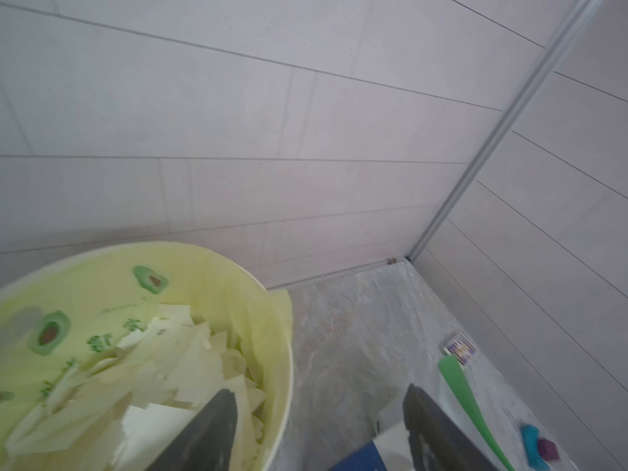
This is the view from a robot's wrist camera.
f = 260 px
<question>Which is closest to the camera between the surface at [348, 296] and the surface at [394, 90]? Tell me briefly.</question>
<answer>the surface at [394, 90]</answer>
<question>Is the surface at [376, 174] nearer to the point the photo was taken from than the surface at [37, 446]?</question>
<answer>No.</answer>
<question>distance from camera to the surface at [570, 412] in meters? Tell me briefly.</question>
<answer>Its depth is about 0.569 m.</answer>
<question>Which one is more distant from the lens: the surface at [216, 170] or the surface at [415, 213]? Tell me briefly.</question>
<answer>The surface at [415, 213] is the more distant one.</answer>
